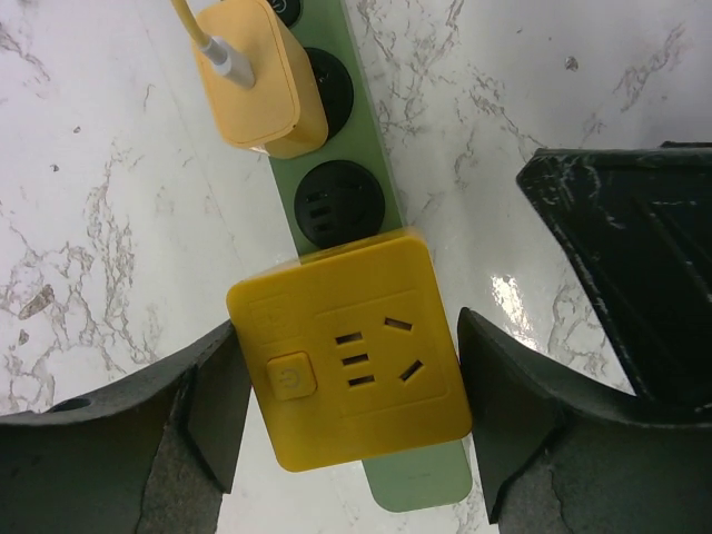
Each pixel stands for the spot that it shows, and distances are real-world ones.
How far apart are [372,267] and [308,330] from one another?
0.081ft

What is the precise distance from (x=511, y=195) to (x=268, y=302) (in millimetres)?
129

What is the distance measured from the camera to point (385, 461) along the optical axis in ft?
0.62

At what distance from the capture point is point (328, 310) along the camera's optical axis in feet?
0.39

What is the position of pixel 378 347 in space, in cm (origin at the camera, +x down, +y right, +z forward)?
(2.1, 0.4, 11.8)

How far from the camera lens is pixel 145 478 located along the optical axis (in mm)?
73

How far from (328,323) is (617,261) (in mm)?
75

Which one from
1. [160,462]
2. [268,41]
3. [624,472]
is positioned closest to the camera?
[624,472]

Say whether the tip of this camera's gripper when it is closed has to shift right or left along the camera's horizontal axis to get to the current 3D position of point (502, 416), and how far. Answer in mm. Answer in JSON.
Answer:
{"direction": "right", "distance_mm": 35}

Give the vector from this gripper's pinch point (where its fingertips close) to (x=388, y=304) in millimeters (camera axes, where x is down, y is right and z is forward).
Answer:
(-9, 9, -33)

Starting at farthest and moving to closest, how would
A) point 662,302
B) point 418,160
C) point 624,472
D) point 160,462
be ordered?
point 418,160, point 662,302, point 160,462, point 624,472

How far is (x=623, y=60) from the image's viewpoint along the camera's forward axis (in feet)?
0.61

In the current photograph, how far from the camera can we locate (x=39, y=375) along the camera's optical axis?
23.3 cm

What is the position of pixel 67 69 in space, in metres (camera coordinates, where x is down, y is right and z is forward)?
(-0.096, -0.142, 0.208)

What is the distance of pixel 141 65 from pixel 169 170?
0.05m

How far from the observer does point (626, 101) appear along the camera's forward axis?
18.8 centimetres

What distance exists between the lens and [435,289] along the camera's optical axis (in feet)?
0.38

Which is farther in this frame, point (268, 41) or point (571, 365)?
point (571, 365)

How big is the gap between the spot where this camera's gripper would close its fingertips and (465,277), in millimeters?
76

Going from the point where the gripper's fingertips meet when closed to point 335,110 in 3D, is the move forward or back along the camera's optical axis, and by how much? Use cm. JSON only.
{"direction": "forward", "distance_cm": 2.0}

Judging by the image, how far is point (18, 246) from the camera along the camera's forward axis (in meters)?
0.22

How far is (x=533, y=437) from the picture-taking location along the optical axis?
0.281 ft

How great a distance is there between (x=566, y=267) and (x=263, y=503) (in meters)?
0.20

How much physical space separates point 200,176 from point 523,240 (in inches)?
6.12

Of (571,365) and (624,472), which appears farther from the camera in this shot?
(571,365)

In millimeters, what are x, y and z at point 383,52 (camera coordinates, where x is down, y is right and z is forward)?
(-97, 9, 194)

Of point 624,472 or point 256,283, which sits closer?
point 624,472
